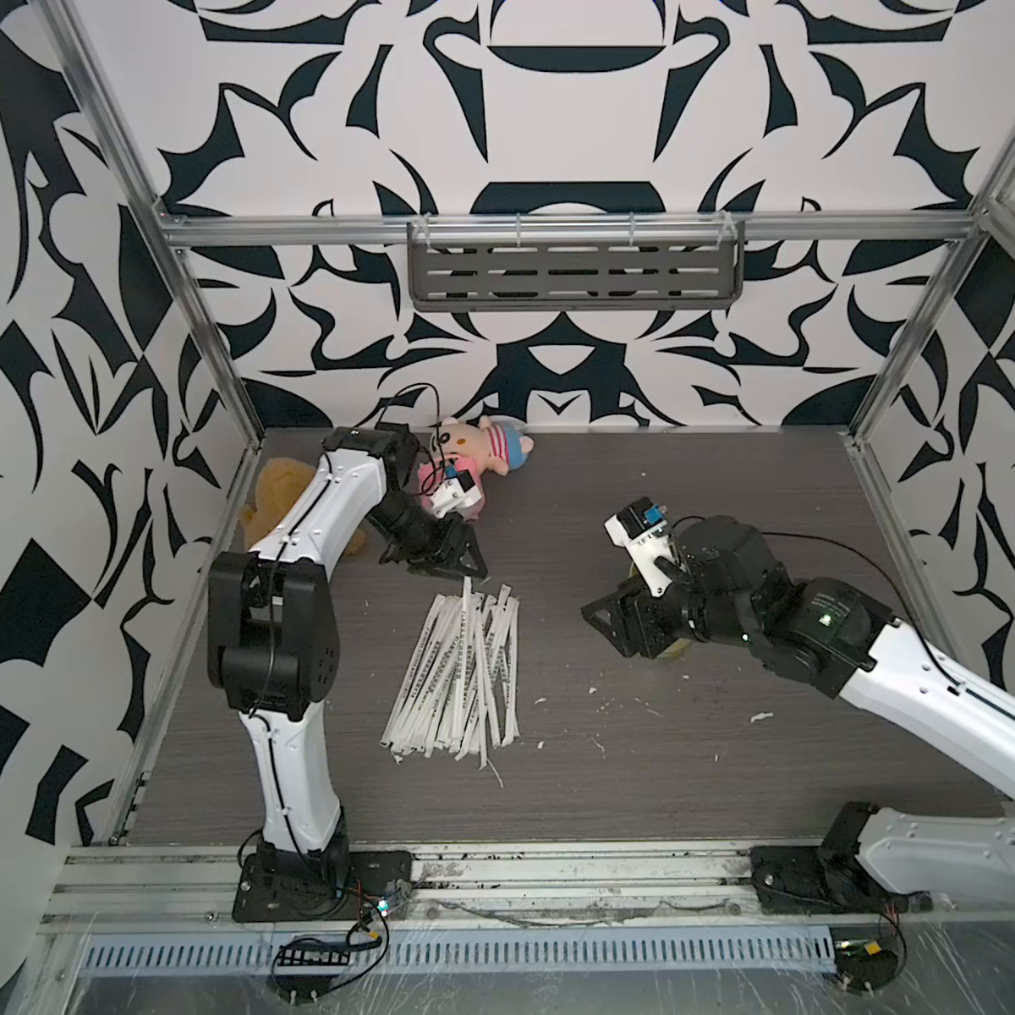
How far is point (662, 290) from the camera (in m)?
0.958
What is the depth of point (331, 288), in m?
1.032
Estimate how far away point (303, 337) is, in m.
1.104
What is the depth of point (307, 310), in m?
1.071
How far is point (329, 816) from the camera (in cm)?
65.5
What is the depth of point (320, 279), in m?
1.019
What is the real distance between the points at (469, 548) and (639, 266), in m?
0.529
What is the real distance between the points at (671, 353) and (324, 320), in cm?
60.9
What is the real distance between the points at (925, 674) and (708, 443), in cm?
79.3
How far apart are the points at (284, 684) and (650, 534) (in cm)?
35.2
